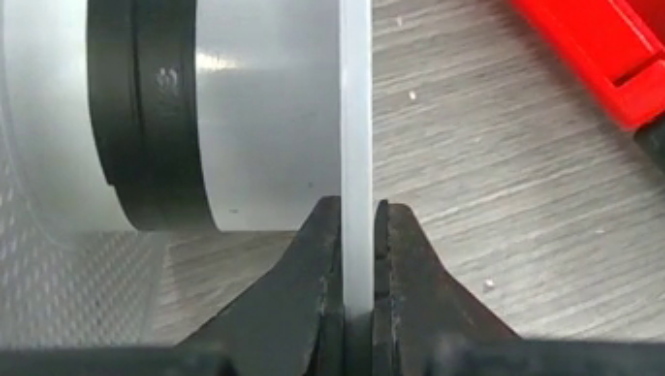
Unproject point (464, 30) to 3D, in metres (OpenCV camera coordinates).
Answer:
(0.048, -0.057, 0.298)

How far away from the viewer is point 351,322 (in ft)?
0.311

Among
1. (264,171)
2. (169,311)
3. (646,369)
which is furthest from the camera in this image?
(169,311)

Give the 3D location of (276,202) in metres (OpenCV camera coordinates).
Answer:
(-0.011, 0.003, 0.166)

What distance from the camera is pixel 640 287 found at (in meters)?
0.298

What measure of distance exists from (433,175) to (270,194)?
13.7cm

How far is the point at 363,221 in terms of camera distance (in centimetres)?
10.0

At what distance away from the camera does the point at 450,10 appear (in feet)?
0.978

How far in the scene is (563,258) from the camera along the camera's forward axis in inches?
11.64

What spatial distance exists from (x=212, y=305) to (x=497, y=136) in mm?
115

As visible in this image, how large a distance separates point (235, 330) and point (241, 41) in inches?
2.93

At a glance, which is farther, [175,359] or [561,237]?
[561,237]

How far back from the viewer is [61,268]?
179mm

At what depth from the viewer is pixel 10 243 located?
0.522 ft

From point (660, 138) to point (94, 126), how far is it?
0.605 ft

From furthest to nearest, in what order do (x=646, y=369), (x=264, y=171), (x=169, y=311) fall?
(x=169, y=311) → (x=264, y=171) → (x=646, y=369)

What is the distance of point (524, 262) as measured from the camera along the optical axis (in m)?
0.294

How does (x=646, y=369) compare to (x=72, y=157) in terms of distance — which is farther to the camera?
(x=72, y=157)

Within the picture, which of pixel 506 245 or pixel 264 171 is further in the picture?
pixel 506 245

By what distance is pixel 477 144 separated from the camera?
0.970 feet

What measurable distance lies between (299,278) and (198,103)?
0.059m

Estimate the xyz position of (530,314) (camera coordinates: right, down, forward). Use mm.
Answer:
(69, 44, 293)
